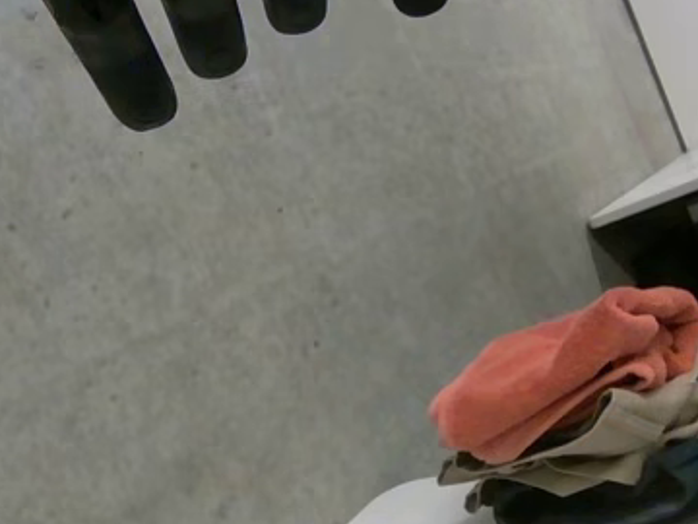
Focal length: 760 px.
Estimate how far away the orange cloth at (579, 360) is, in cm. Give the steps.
Physical size ≈ 24.0 cm
Opposite edges: (440, 432), (696, 302)
Apparent size = sqrt((696 - 440)^2 + (432 - 302)^2) = 287 px
Depth = focal length * physical size / apparent size = 760 * 24.0 / 287 = 63.6 cm
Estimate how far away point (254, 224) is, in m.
0.95
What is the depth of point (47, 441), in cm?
67.1
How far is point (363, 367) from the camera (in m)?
1.03
